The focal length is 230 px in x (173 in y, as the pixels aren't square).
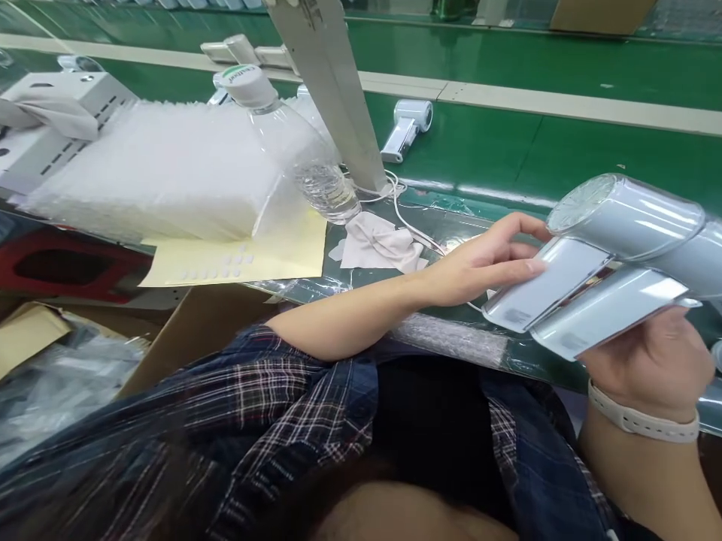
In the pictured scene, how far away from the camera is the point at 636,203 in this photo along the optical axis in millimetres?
103

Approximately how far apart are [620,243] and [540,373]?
8.94 inches

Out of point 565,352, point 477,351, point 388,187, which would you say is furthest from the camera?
point 388,187

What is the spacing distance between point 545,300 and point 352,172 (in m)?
0.33

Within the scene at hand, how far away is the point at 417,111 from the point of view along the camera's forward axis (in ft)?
1.27

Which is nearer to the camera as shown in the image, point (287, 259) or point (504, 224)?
point (504, 224)

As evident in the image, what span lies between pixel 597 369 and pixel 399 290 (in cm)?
19.7

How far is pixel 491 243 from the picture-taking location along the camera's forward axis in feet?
0.53

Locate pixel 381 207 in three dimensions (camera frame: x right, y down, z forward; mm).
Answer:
(35, -135, 382)

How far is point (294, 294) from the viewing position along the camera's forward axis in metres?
0.36

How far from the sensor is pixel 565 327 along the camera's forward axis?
0.482ft

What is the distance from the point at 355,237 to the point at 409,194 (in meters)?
0.13

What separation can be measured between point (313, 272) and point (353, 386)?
20.8cm

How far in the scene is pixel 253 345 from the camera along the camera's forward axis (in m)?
0.26

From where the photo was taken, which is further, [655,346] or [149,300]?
[149,300]

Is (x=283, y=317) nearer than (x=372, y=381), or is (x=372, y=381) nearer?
(x=372, y=381)

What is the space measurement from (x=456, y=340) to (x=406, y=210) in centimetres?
26.2

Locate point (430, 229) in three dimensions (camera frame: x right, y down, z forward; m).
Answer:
(0.105, -0.082, 0.340)

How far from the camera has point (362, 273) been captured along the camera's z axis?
344 millimetres

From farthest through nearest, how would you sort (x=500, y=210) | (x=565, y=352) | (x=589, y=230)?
(x=500, y=210) > (x=565, y=352) > (x=589, y=230)

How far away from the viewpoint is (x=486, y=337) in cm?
26.2

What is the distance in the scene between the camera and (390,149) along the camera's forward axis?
39.6 cm

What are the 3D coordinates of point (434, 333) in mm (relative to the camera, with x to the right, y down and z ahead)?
(92, 103, 280)
